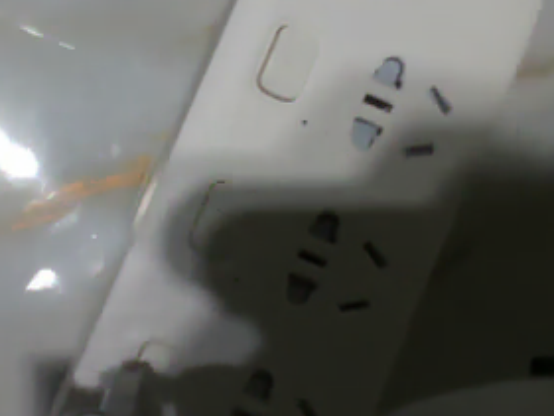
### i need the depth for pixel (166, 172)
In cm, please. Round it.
22

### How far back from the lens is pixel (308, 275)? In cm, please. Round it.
22

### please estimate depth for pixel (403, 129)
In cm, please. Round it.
23

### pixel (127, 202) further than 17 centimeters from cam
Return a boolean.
True

